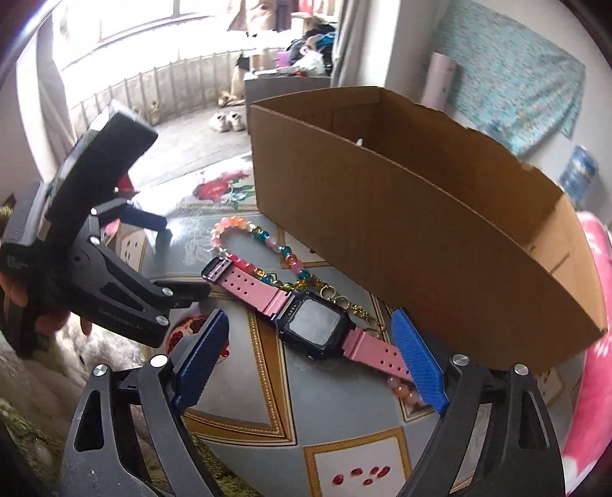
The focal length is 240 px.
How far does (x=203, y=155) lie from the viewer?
1178 mm

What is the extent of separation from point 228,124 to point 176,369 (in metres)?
1.622

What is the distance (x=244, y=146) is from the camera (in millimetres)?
1245

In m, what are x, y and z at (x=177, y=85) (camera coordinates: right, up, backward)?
(-1.220, 1.495, -1.472)

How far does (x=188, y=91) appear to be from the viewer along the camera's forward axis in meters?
1.583

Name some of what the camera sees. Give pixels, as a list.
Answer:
- cardboard box [421, 237]
- pink watch [306, 317]

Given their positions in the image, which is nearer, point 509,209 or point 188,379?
point 188,379

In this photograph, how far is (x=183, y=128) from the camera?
1.471 m

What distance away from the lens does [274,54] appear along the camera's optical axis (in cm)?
125.9

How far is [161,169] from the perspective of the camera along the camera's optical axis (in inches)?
42.74

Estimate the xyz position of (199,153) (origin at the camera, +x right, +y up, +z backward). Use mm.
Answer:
(-664, 573, -1190)

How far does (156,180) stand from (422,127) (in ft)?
4.119

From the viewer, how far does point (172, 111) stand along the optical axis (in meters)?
1.621

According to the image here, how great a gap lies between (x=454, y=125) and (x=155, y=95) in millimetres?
2323

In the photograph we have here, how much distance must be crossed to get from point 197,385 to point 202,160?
1.324m

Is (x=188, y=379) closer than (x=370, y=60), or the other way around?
(x=188, y=379)

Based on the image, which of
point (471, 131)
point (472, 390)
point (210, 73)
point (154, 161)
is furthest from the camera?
point (210, 73)

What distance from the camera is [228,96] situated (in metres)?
1.757
